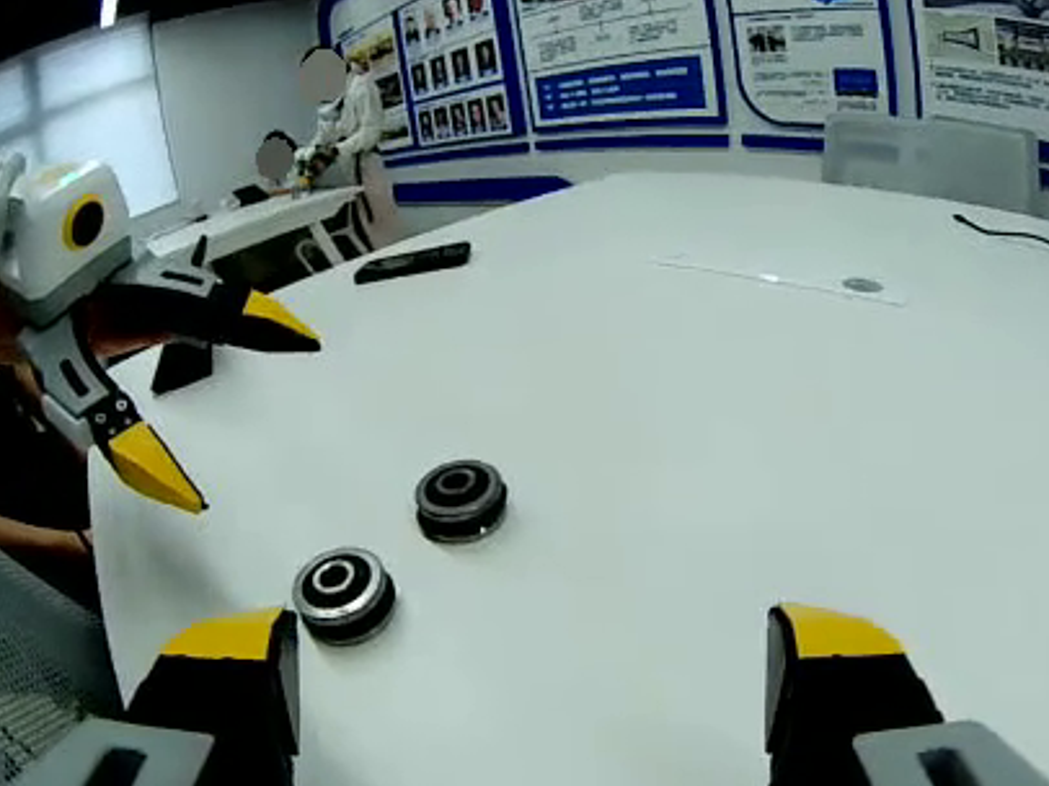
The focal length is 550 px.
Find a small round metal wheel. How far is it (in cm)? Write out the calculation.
Location: (461, 500)
Edges: (417, 501), (505, 501)
Apparent size = 505 - 417 = 88 px
Real size ≈ 4.1 cm
Distance from the camera = focal length · real size / apparent size = 550 · 4.1 / 88 = 25.6 cm
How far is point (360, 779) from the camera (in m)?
0.136
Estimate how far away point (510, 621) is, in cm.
19.7
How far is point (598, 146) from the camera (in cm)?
247.2
